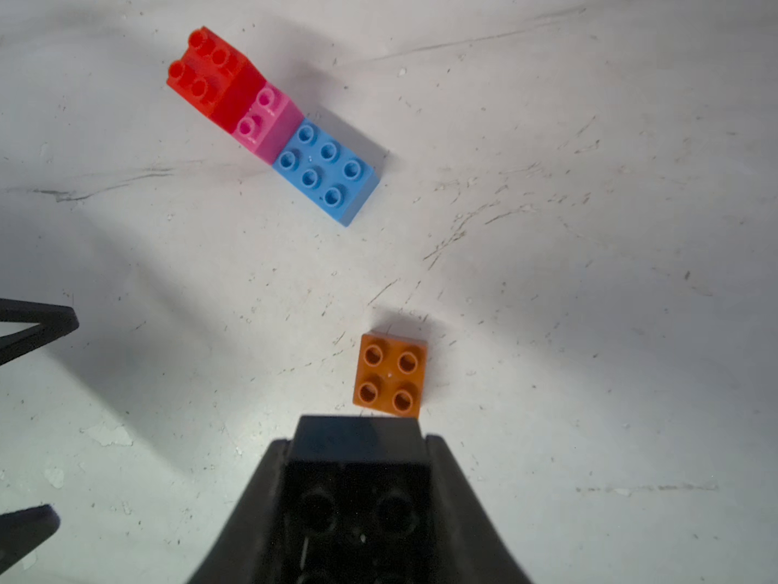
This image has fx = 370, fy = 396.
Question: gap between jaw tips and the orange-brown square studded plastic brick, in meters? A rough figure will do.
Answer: 0.08

